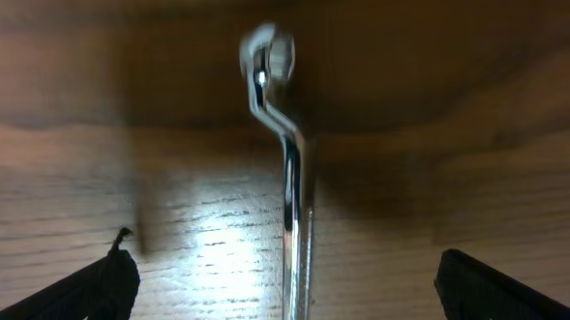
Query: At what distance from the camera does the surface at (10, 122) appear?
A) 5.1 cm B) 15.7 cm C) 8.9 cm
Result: C)
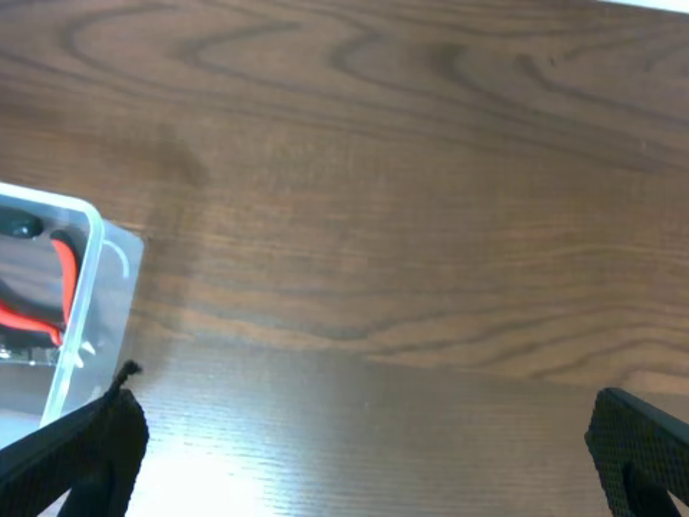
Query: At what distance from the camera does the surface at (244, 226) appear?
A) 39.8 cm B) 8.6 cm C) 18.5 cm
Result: A)
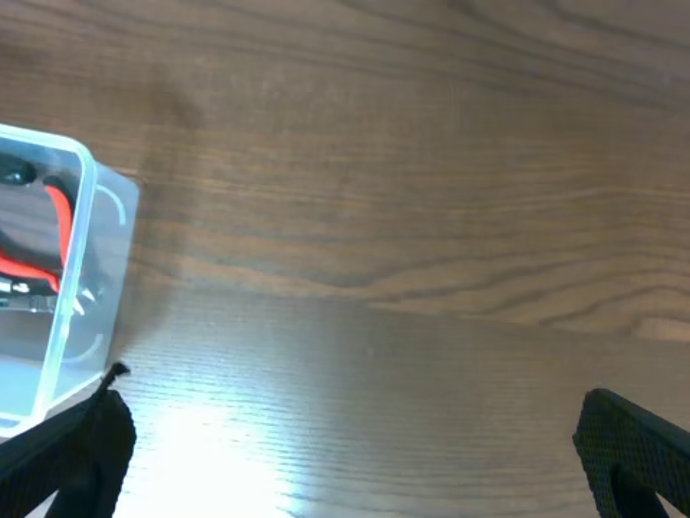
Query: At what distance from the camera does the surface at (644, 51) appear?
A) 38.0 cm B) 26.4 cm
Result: A)
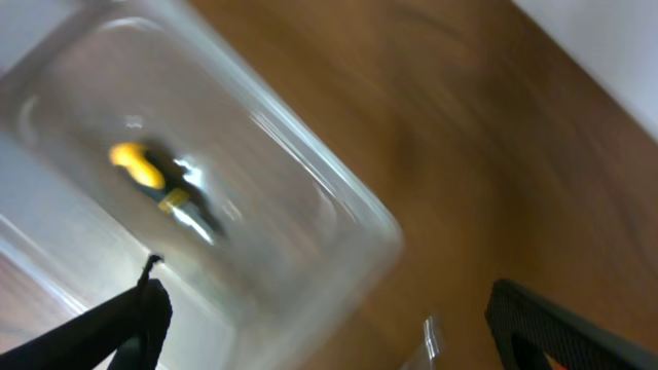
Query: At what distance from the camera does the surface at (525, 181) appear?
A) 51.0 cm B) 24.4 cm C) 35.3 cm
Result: C)
